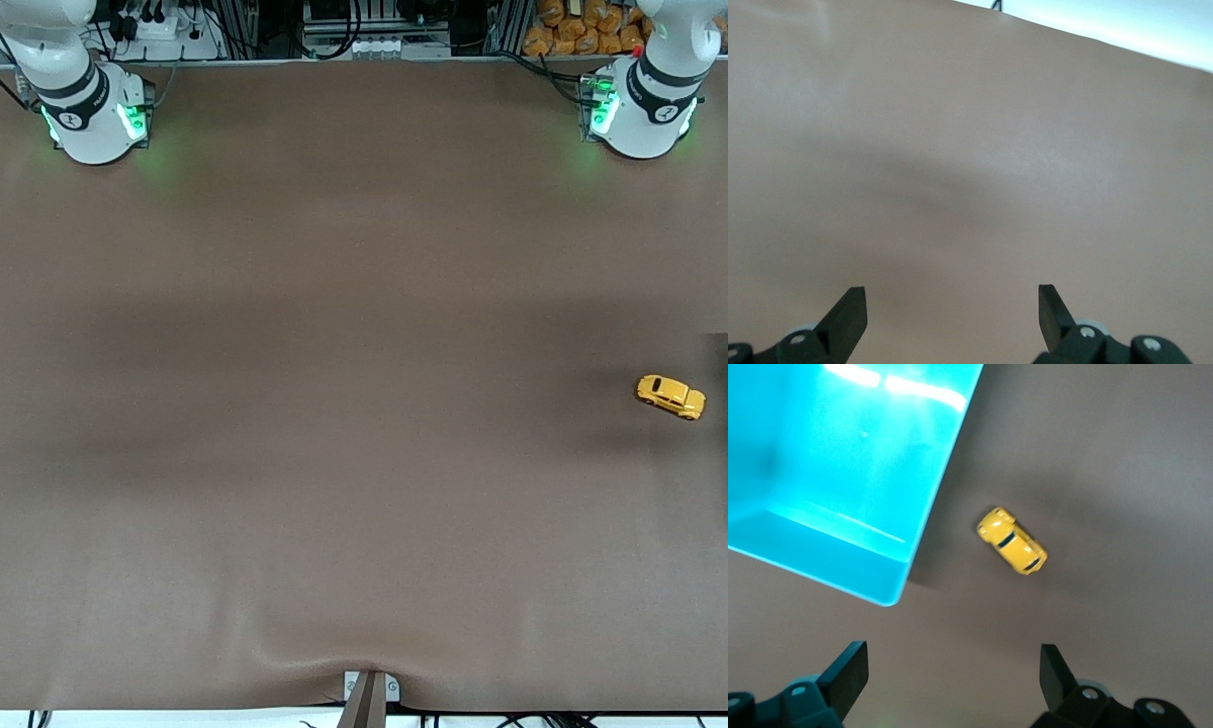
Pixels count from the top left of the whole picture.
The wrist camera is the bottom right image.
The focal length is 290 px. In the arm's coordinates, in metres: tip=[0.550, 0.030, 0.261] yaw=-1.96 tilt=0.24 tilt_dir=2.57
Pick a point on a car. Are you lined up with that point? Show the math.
Car: pixel (1012, 540)
Where the gripper would land: (973, 533)
Offset right in the image ≈ 0.053 m
Offset up in the image ≈ -0.002 m
Image right, in the arm's axes = (cos(yaw), sin(yaw)) = (cos(-1.96), sin(-1.96)) = (-0.379, -0.925)
Image up, in the arm's axes = (-sin(yaw), cos(yaw)) = (0.925, -0.379)
Move = offset right × image right + offset up × image up = 0.053 × (-0.379, -0.925) + (-0.002) × (0.925, -0.379) = (-0.022, -0.048) m
Target = tip + move = (0.550, 0.030) + (-0.022, -0.048) = (0.528, -0.018) m
Length of the move = √((-0.022)² + (-0.048)²) = 0.053 m
Lined up (within 0.02 m)? 0.053 ≥ 0.02, so no
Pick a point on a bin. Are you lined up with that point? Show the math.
Bin: pixel (892, 576)
Where the gripper would land: (973, 533)
Offset right in the image ≈ -0.107 m
Offset up in the image ≈ -0.046 m
Image right, in the arm's axes = (cos(yaw), sin(yaw)) = (cos(-1.96), sin(-1.96)) = (-0.379, -0.925)
Image up, in the arm's axes = (-sin(yaw), cos(yaw)) = (0.925, -0.379)
Move = offset right × image right + offset up × image up = -0.107 × (-0.379, -0.925) + (-0.046) × (0.925, -0.379) = (-0.002, 0.116) m
Target = tip + move = (0.550, 0.030) + (-0.002, 0.116) = (0.548, 0.146) m
Length of the move = √((-0.002)² + 0.116²) = 0.116 m
Lined up (within 0.02 m)? 0.116 ≥ 0.02, so no
